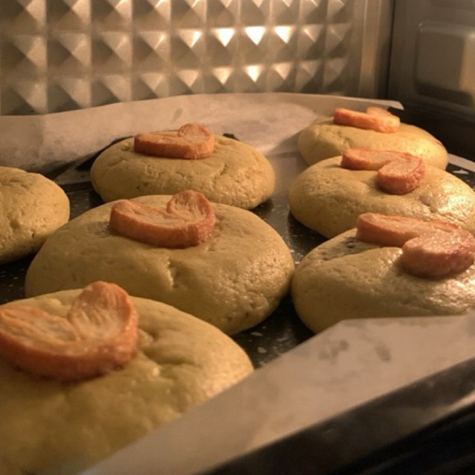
the round cookie at pixel (174, 273) real-world length: 9.0 cm.
lens-to-round cookie at pixel (174, 273) distance: 40.8 cm.
